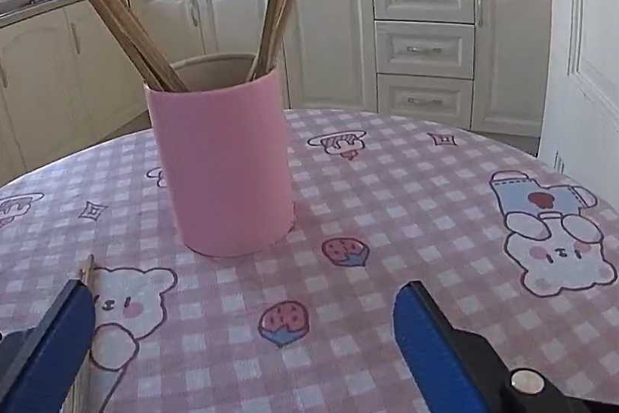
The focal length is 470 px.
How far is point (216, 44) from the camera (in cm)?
210.5
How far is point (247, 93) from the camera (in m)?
0.244
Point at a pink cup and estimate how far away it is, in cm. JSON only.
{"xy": [221, 134], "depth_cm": 24.9}
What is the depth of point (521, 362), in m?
0.176
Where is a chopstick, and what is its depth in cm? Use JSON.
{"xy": [288, 8], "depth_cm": 25.3}
